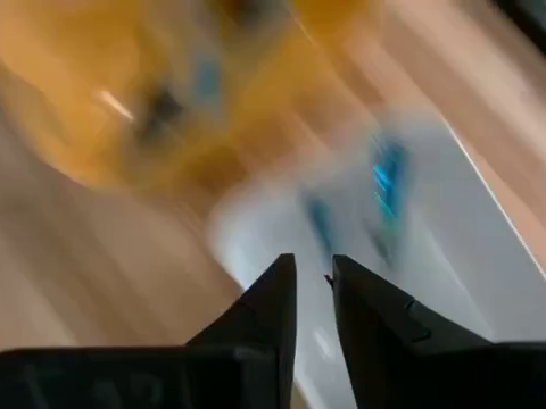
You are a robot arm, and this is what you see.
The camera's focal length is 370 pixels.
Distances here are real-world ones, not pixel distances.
point (228, 327) to point (66, 116) dist - 249 mm.
farther one between point (228, 327) and point (530, 190) - Point (530, 190).
sensor-to-point (212, 94) distance - 263 mm.
range point (530, 190) to point (247, 143) - 212 mm.
estimated depth of point (66, 116) - 256 mm.
camera depth of point (247, 143) - 263 mm.
point (496, 168) depth from viewpoint - 268 mm.
